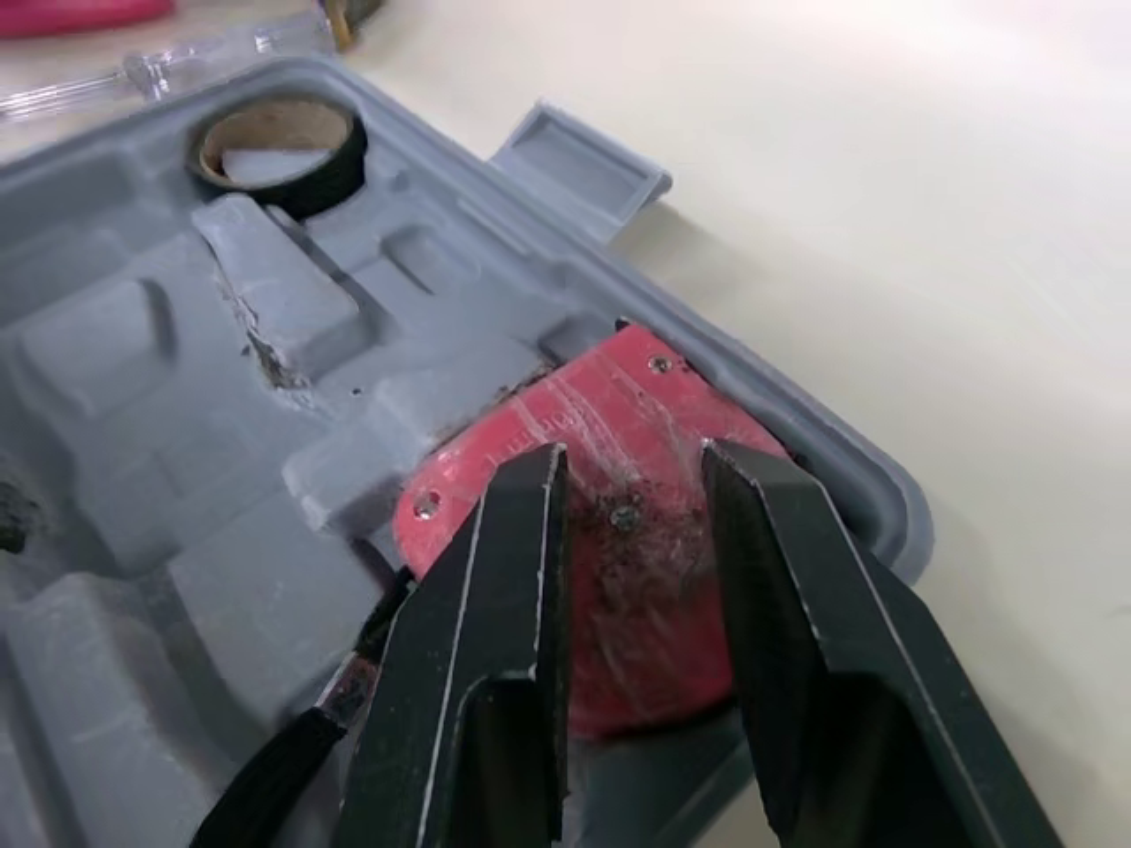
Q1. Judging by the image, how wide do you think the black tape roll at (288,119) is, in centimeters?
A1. 4.5 centimeters

